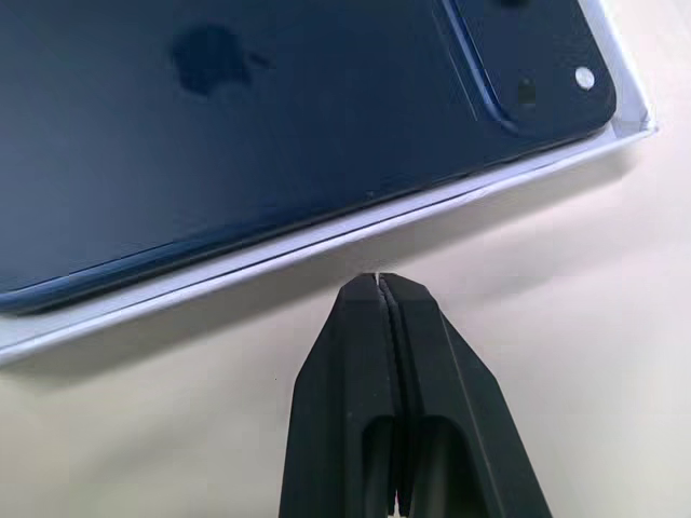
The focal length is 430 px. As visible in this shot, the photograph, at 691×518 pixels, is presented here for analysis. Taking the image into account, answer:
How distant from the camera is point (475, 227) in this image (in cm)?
13.0

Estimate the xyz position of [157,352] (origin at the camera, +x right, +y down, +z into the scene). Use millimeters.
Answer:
(-44, 22, 102)

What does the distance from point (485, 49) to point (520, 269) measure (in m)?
0.066

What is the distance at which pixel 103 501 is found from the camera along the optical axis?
0.097m

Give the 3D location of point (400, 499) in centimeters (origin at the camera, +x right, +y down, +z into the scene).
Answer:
(0.9, 3.7, 6.4)

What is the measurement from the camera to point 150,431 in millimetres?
100

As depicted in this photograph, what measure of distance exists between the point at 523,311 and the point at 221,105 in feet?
0.339

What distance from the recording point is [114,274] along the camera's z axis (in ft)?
0.290

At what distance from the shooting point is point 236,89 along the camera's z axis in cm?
9.8

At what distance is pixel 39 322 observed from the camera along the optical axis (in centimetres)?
9.0

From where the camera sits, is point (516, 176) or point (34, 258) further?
point (516, 176)

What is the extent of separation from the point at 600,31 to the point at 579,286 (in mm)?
91

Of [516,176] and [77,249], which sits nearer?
[77,249]

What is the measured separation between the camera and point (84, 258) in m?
0.087

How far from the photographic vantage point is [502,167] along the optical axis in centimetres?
12.2

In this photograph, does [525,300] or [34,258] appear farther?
[525,300]

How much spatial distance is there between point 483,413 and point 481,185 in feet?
0.249

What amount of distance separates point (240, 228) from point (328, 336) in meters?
0.036

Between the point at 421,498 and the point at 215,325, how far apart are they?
2.45 inches

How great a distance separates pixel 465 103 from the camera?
116mm

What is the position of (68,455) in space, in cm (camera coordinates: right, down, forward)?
(-6.2, 4.6, 9.7)
